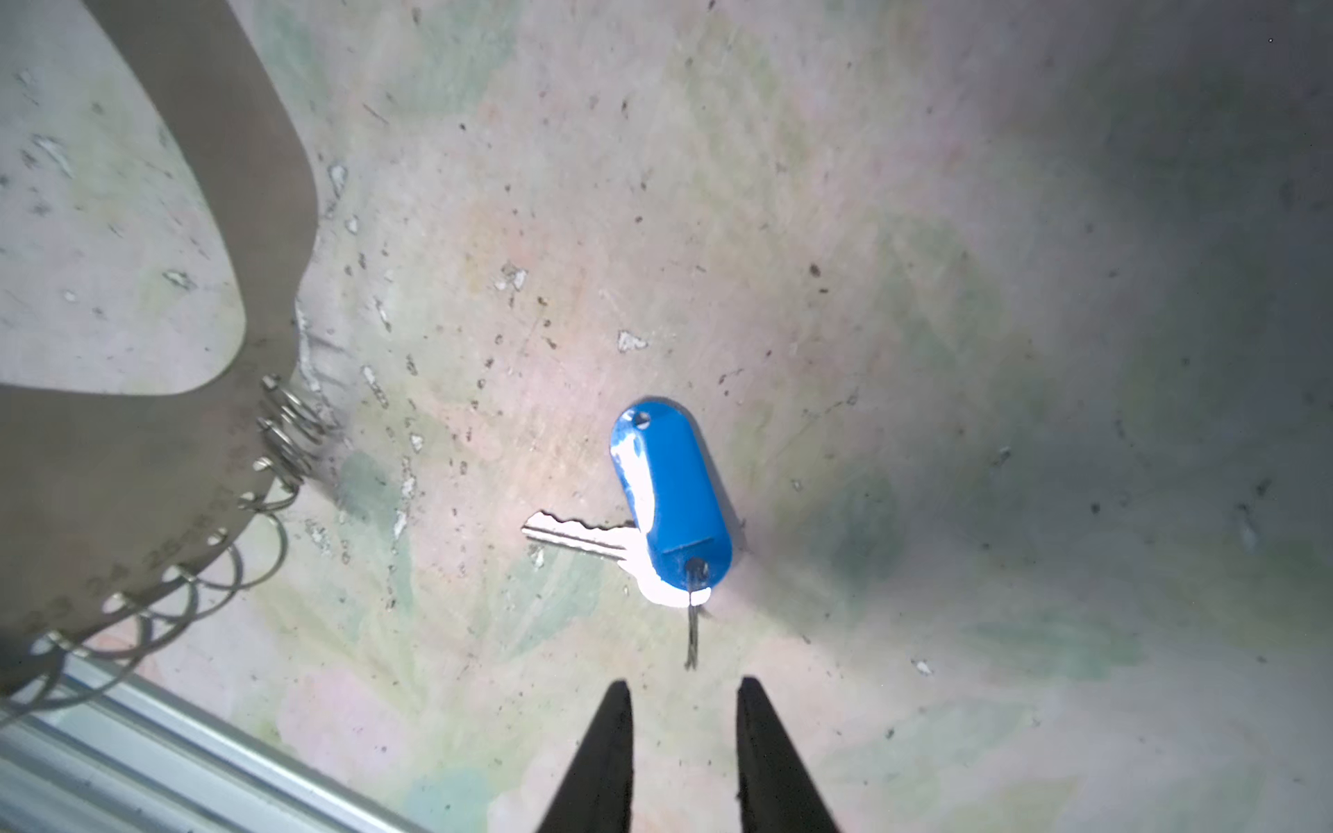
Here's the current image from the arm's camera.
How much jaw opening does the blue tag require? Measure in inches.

0.8 inches.

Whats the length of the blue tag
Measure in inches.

1.9 inches.

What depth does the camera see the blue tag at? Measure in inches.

4.5 inches.

